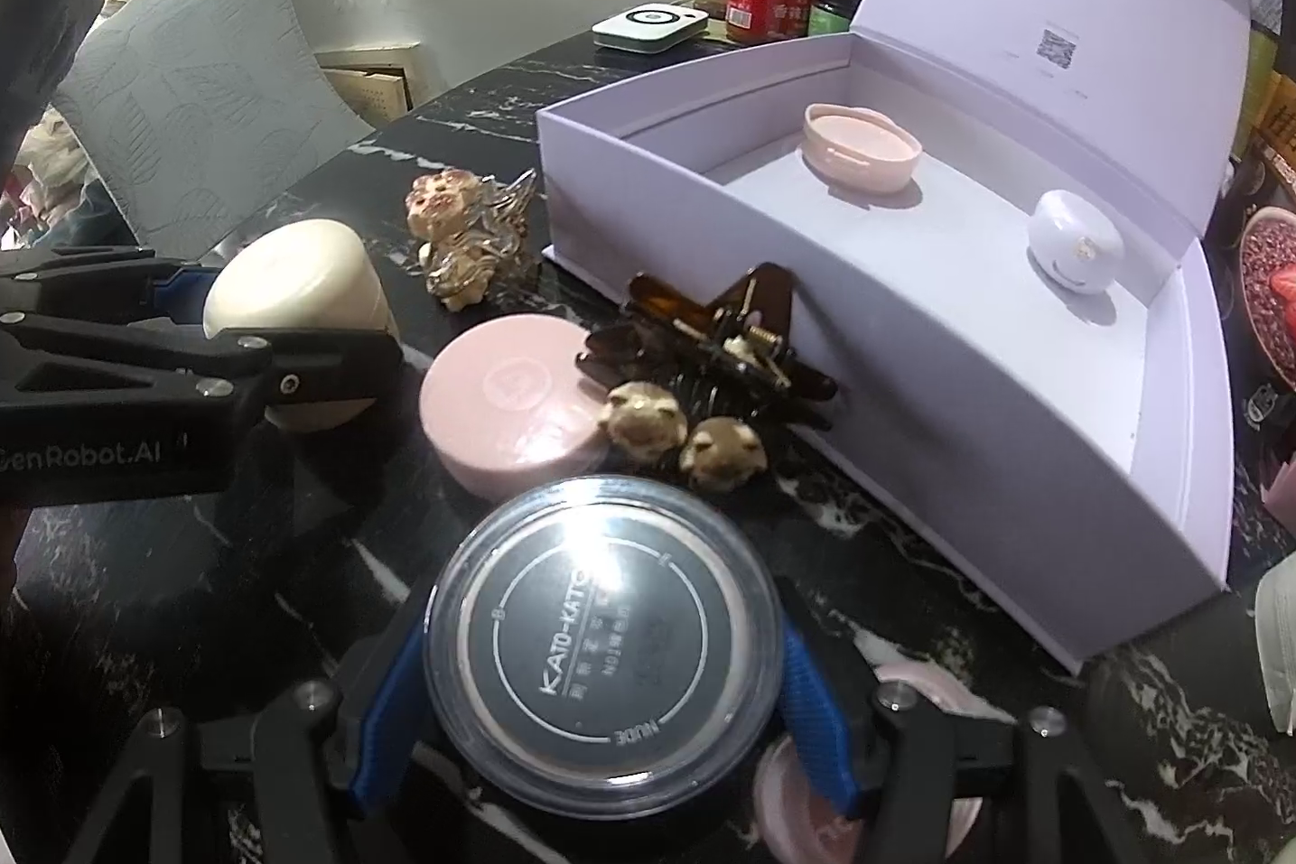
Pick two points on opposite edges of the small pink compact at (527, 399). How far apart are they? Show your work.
Real size ≈ 4.1 cm
Endpoints: (427, 433), (587, 380)
Apparent size = √((587 − 427)² + (433 − 380)²) = 169 px
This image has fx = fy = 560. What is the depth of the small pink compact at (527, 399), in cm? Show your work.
Distance from the camera = focal length × real size / apparent size = 560 × 4.1 / 169 = 13.6 cm
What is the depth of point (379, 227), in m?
0.218
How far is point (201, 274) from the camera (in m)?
0.136
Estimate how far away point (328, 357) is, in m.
0.125
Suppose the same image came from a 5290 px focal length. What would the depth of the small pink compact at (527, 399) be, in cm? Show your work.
Distance from the camera = focal length × real size / apparent size = 5290 × 4.1 / 169 = 128.3 cm
